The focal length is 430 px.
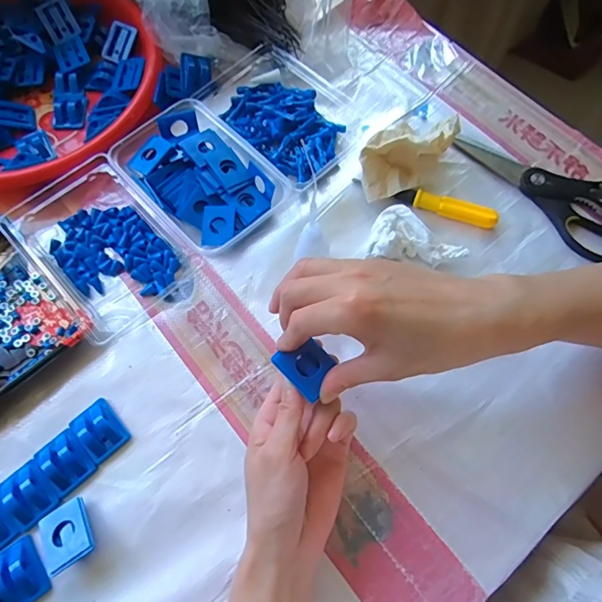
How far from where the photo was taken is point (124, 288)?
41.7cm

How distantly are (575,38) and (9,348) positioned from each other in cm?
202.5

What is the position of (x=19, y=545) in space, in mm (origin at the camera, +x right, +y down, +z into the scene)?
(-215, 187, 330)

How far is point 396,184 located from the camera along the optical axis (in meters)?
0.432

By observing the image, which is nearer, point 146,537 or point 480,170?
point 146,537

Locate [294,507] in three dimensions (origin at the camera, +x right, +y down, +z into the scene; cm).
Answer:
(-0.4, 13.6, 28.3)

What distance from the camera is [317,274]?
0.929 ft

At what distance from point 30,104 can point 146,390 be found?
37.3cm

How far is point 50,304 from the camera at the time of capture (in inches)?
16.11

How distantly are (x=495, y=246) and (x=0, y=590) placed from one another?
1.639ft

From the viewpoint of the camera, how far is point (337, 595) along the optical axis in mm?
318

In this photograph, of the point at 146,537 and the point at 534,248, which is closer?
the point at 146,537

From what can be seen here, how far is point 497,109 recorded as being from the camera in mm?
487

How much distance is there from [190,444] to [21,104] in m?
0.432

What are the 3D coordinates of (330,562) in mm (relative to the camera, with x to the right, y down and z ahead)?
(22, 198, 327)

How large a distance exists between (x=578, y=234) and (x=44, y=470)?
52.7 centimetres

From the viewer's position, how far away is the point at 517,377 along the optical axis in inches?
14.52

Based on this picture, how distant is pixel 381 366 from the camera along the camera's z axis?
0.272 meters

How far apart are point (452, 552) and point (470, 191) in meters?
0.334

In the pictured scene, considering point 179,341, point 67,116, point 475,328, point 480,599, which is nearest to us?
point 475,328

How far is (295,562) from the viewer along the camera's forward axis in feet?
0.933

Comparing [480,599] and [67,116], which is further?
[67,116]

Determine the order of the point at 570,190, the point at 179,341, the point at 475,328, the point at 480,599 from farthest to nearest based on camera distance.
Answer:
the point at 570,190, the point at 179,341, the point at 480,599, the point at 475,328
